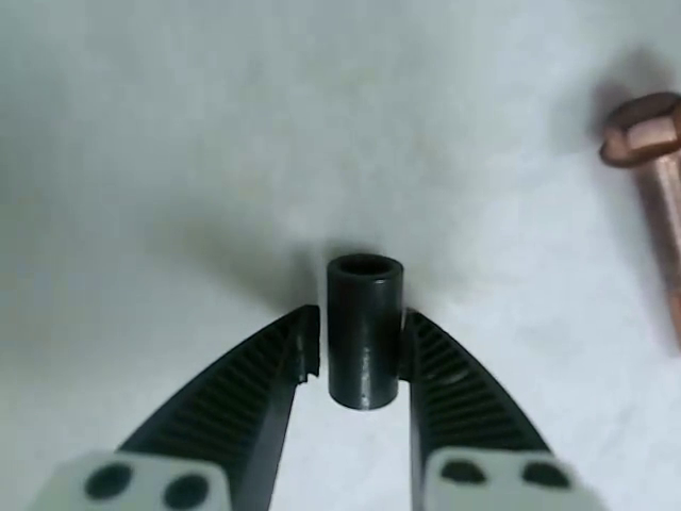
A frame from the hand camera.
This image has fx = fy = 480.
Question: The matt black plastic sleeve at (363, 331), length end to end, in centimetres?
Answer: 4.0

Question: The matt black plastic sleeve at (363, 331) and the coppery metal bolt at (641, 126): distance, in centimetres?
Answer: 7.3

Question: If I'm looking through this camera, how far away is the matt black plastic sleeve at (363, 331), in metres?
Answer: 0.113

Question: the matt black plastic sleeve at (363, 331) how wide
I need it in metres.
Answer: 0.018

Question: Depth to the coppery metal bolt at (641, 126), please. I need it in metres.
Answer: 0.098

